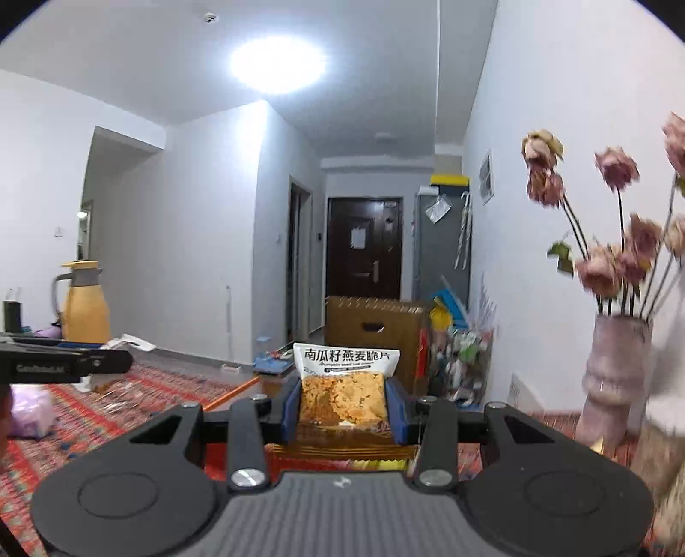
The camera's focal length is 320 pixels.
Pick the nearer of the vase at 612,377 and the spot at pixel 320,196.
The vase at 612,377 is closest.
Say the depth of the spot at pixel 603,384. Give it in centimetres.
Close to 39.7 cm.
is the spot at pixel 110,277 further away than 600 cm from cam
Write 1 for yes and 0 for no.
0
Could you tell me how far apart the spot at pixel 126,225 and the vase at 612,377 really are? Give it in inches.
Somewhere around 169.2 in.
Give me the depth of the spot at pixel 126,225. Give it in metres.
Somewhere near 3.126 m.
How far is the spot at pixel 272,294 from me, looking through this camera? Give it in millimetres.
Roughly 3288 mm.
